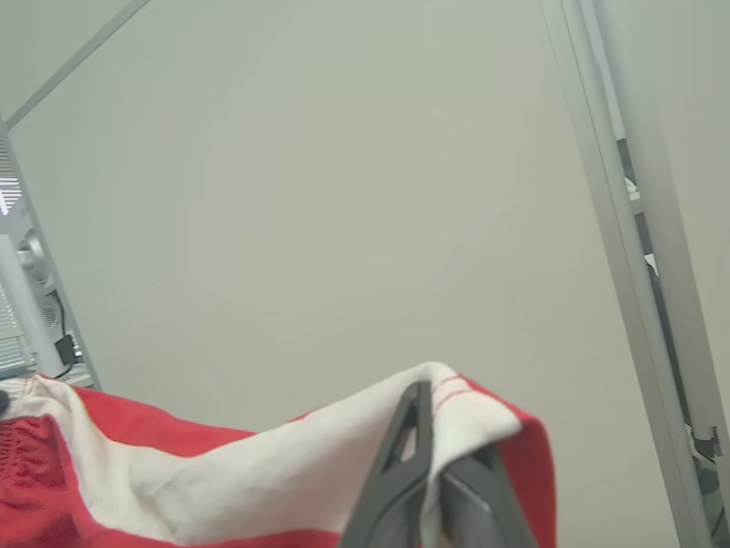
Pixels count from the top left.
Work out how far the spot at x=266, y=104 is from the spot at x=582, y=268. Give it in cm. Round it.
48
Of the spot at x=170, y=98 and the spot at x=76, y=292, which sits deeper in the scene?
spot at x=76, y=292
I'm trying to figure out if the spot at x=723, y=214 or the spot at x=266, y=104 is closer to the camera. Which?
spot at x=723, y=214
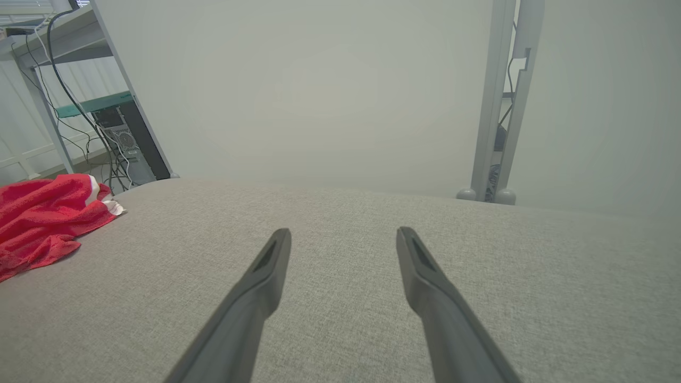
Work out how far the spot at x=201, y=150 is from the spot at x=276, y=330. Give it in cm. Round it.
82
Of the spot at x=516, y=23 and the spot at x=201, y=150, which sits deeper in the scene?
spot at x=201, y=150
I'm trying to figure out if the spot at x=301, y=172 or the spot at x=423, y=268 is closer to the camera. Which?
spot at x=423, y=268
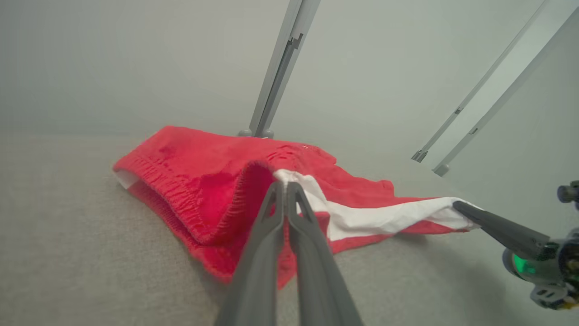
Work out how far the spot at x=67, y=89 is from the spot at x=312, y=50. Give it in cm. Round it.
52
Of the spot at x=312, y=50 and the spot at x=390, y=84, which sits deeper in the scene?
spot at x=390, y=84
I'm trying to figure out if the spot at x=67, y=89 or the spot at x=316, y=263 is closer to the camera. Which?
spot at x=316, y=263
